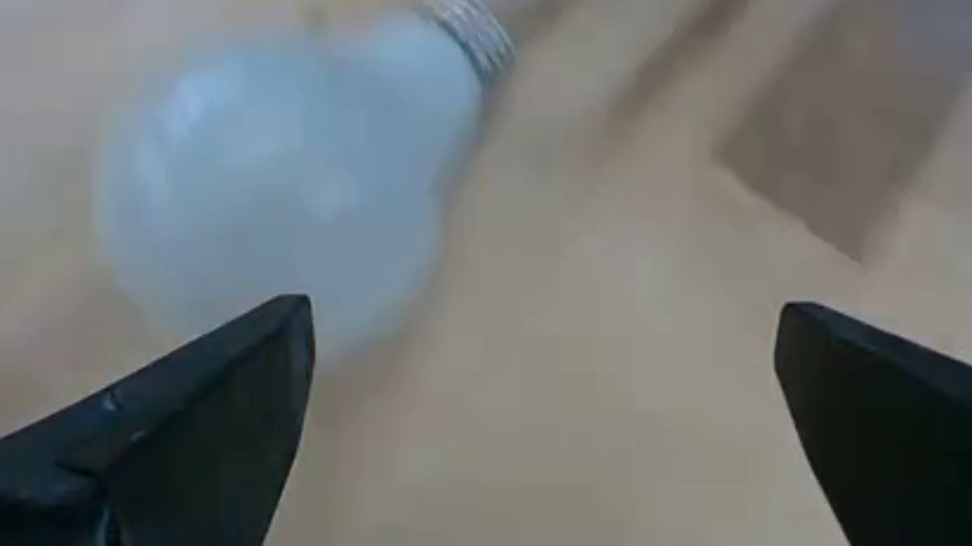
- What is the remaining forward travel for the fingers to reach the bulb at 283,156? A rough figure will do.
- 8 centimeters.
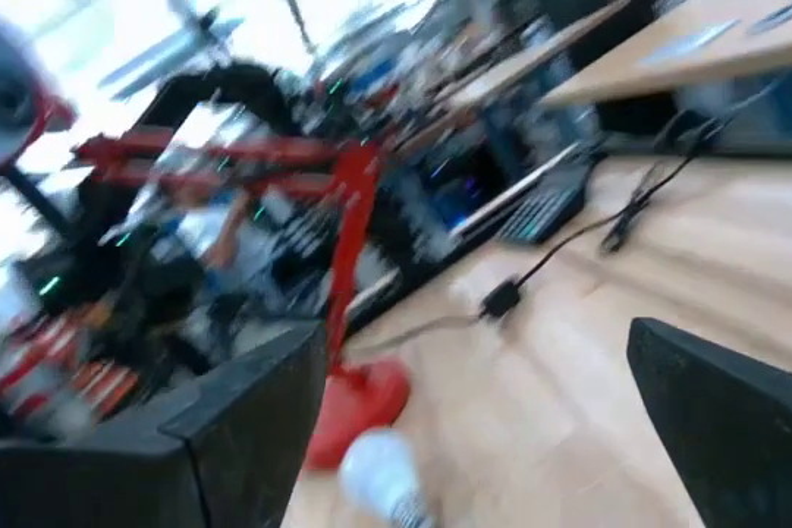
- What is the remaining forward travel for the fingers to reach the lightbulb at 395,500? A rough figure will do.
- 15 centimeters.
